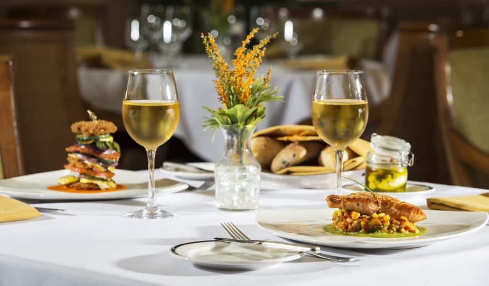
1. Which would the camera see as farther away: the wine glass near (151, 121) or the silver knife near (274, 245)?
wine glass
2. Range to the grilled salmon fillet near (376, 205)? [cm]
135.8
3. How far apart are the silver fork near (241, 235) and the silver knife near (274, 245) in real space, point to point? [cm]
10.2
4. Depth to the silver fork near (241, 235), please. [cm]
137.5
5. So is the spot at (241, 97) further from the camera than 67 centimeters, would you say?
yes
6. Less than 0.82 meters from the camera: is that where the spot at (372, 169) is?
no
